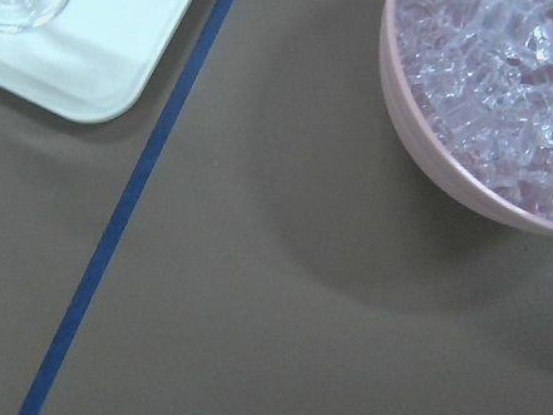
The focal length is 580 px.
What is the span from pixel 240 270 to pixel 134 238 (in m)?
0.063

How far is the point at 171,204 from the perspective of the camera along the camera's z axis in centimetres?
34.0

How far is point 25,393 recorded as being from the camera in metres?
0.310

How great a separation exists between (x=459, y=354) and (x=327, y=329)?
78mm

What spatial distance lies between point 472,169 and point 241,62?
0.154 metres

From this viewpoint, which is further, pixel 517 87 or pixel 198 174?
pixel 198 174

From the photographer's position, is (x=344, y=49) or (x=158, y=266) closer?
(x=158, y=266)

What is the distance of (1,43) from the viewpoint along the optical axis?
0.342m

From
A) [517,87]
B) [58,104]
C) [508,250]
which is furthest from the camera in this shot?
[508,250]

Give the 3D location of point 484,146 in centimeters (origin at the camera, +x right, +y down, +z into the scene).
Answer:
(10.9, -3.2, 31.0)

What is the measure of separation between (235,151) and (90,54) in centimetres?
10.6

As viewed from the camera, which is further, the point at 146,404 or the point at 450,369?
the point at 450,369

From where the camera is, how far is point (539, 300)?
360 millimetres

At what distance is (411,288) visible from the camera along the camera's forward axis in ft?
1.148

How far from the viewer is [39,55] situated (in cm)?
34.4

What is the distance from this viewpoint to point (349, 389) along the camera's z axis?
0.333 meters

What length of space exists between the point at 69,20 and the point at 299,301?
22.0cm

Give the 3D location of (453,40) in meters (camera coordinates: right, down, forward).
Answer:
(0.094, -0.089, 0.313)

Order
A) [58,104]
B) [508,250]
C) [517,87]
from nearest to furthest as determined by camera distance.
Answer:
[517,87]
[58,104]
[508,250]

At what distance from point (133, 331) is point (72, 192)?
0.287ft

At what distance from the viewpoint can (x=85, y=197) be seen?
33.4 centimetres

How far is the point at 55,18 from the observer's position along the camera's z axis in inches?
13.78

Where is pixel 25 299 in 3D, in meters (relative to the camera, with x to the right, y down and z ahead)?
(-0.139, 0.051, 0.319)
